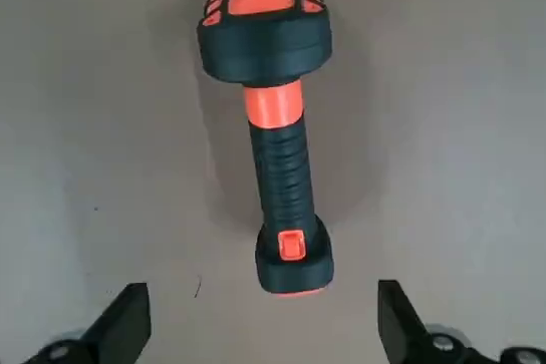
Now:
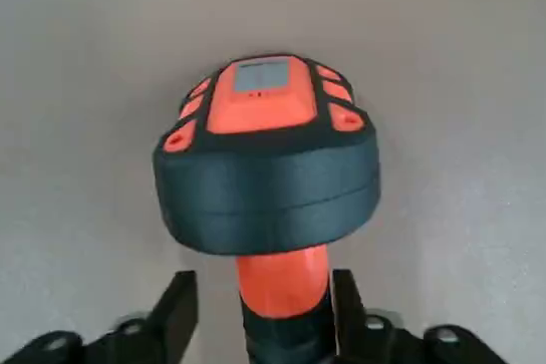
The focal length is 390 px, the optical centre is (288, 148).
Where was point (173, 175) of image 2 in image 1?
[209, 38]
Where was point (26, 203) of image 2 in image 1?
[92, 85]
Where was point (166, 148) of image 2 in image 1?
[204, 24]
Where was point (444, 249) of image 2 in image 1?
[388, 112]
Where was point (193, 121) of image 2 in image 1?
[218, 11]
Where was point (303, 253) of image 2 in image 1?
[286, 86]
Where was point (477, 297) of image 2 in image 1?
[410, 146]
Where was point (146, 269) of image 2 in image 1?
[180, 130]
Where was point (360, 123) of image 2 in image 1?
[320, 9]
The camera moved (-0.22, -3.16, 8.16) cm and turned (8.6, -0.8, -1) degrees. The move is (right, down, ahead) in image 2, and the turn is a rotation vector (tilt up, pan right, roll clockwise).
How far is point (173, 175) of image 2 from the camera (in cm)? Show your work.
In image 1: (209, 38)
Lens distortion: small
With the camera's turn undone = (209, 38) rotated by (-8.6, 0.8, 1) degrees = (218, 98)
Disparity in y = 98 - 175 = -77 px
Pixels from centre = 98 - 148 = -50 px
Depth = (focal length * move down - pixels from centre * move ahead) / disparity = (390 * (-3.16) - (-50) * 8.16) / (-77) = (-1232.4 - (-408)) / (-77) = -824.4 / (-77) = 10.7 cm
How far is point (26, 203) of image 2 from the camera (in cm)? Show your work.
In image 1: (92, 85)
Lens distortion: small
With the camera's turn undone = (92, 85) rotated by (-8.6, 0.8, 1) degrees = (102, 141)
Disparity in x = 102 - 26 = 76 px
Pixels from centre = 102 - 288 = -186 px
Depth = (focal length * move right - pixels from centre * move ahead) / disparity = (390 * (-0.22) - (-186) * 8.16) / 76 = (-85.8 - (-1517.76)) / 76 = 1431.96 / 76 = 18.8 cm
